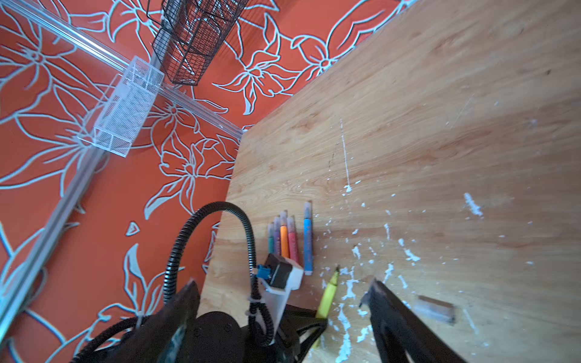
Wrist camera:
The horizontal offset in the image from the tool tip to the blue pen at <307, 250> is 4.9 centimeters right.
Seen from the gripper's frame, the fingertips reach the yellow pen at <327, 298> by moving 7.3 centimeters right, 22.0 centimeters down and 14.4 centimeters forward.
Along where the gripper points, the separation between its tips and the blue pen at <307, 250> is 22.5 centimeters.
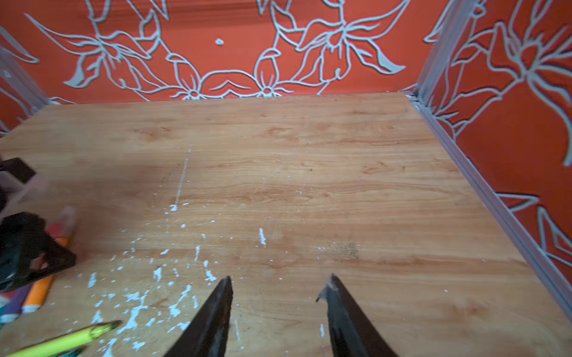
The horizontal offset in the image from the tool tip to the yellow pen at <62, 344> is 25.8 centimeters left.
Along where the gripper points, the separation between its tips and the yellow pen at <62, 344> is 6.9 centimeters.
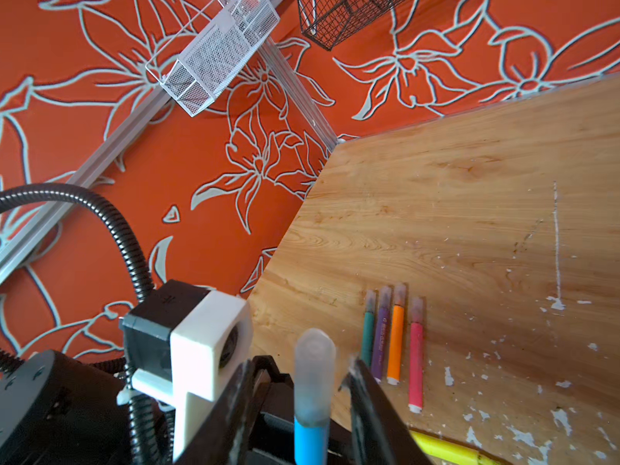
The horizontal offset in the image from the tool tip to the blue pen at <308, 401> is 0.4 centimeters right.
